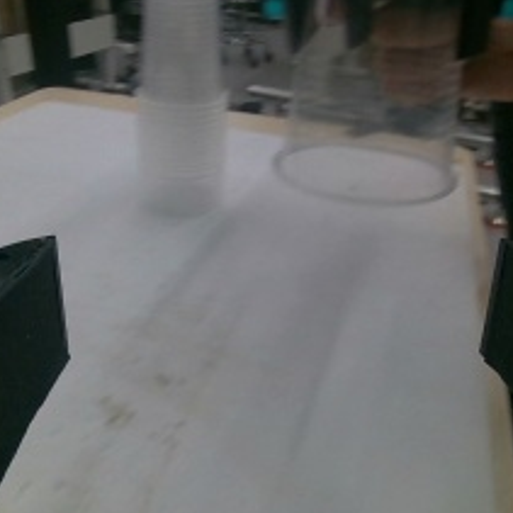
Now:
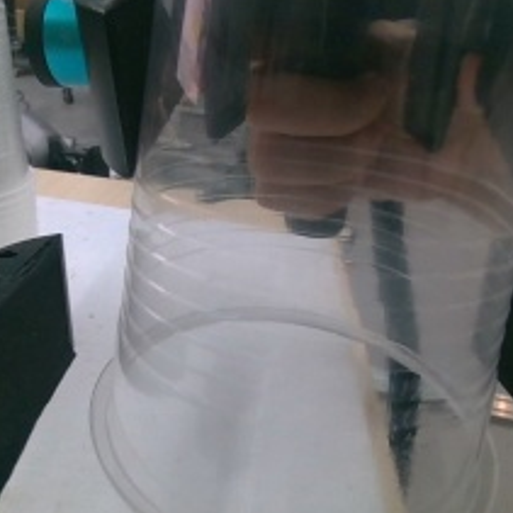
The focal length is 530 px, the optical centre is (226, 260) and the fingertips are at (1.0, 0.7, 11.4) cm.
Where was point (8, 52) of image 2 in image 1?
[217, 2]
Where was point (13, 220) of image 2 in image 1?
[210, 127]
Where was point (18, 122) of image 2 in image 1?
[217, 53]
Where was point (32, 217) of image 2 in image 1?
[223, 132]
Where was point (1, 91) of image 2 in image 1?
[210, 29]
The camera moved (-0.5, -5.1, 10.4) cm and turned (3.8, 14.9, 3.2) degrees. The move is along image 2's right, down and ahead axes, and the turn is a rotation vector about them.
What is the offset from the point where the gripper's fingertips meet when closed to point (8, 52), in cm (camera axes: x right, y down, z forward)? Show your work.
Match in image 1: (217, 2)
Lens distortion: small
With the camera's turn undone = (217, 2) rotated by (-3.8, -14.9, -3.2) degrees = (64, 39)
Disparity in x = 64 − 8 = 56 px
Pixels from centre = 64 − 226 = -162 px
Depth = (focal length × move right − pixels from centre × move ahead) ÷ disparity = (530 × (-0.5) − (-162) × 10.4) ÷ 56 = (-265 − (-1684.8)) ÷ 56 = 1419.8 ÷ 56 = 25.4 cm
Right of the camera = (x − centre x) × depth ÷ focal length = (8 − 226) × 25.4 ÷ 530 = -10.4 cm
Down from the camera = (y − centre y) × depth ÷ focal length = (52 − 260) × 25.4 ÷ 530 = -10.0 cm
Offset = (right, down, depth) − fingertips = (-10.4, -10.0, 25.4) − (1.0, 0.7, 11.4) = (-11.4, -10.7, 14.0) cm
Between the fingers? no
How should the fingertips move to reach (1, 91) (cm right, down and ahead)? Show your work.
Match in image 1: (210, 29)
Lens distortion: small
With the camera's turn undone = (210, 29) rotated by (-3.8, -14.9, -3.2) degrees = (58, 66)
Disparity in x = 58 − 1 = 57 px
Pixels from centre = 58 − 226 = -168 px
Depth = (focal length × move right − pixels from centre × move ahead) ÷ disparity = (530 × (-0.5) − (-168) × 10.4) ÷ 57 = (-265 − (-1747.2)) ÷ 57 = 1482.2 ÷ 57 = 26.0 cm
Right of the camera = (x − centre x) × depth ÷ focal length = (1 − 226) × 26.0 ÷ 530 = -11.0 cm
Down from the camera = (y − centre y) × depth ÷ focal length = (91 − 260) × 26.0 ÷ 530 = -8.3 cm
Offset = (right, down, depth) − fingertips = (-11.0, -8.3, 26.0) − (1.0, 0.7, 11.4) = (-12.0, -9.0, 14.6) cm
Between the fingers? no
